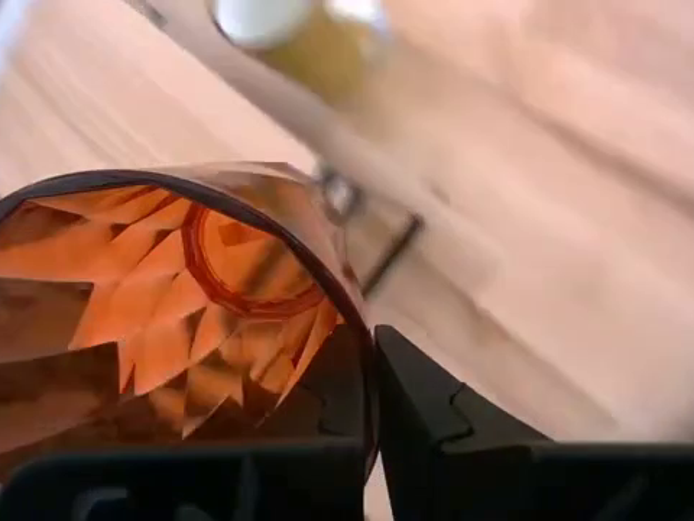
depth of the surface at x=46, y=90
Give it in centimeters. 36.9 centimeters
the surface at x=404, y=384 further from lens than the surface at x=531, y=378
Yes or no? No
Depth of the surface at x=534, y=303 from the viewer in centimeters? 35.0 centimeters
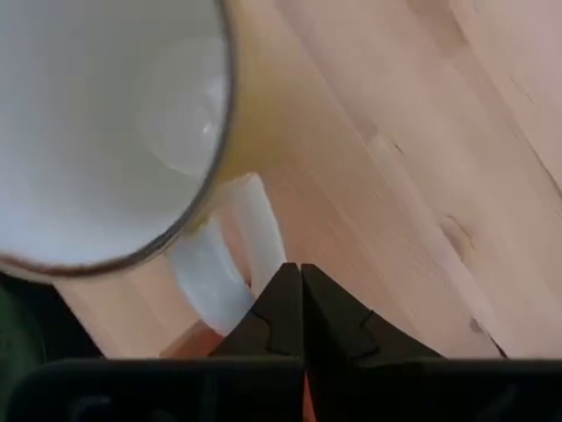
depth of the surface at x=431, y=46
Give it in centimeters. 30.5 centimeters
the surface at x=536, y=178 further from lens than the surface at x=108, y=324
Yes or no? Yes
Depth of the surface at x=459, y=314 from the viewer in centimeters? 19.1 centimeters
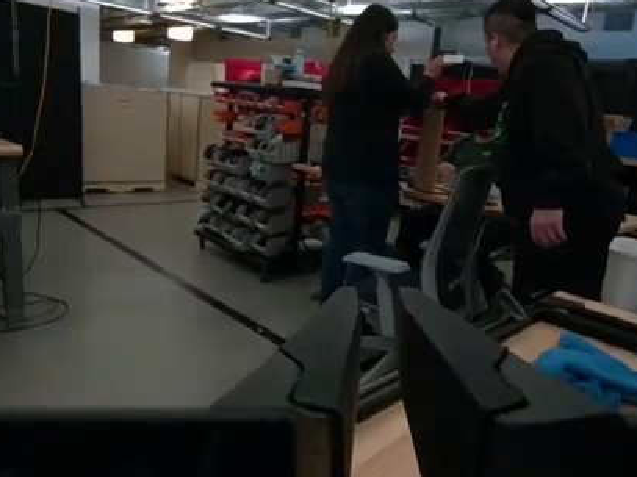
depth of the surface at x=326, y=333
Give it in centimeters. 8.1 centimeters
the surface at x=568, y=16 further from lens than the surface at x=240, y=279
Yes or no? Yes
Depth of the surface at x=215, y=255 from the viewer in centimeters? 398.6 centimeters
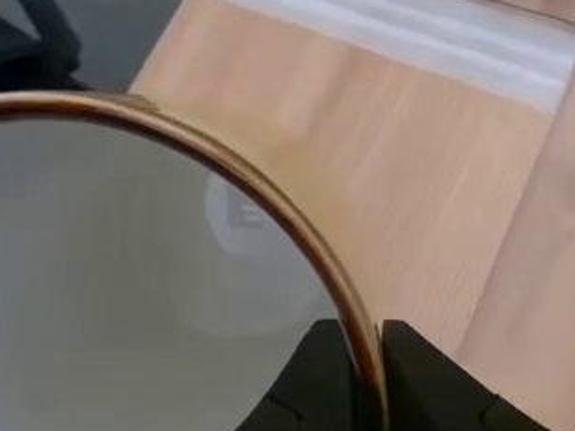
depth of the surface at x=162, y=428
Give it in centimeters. 13.9 centimeters
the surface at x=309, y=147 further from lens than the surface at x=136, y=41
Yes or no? No
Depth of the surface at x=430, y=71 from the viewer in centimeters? 29.0 centimeters
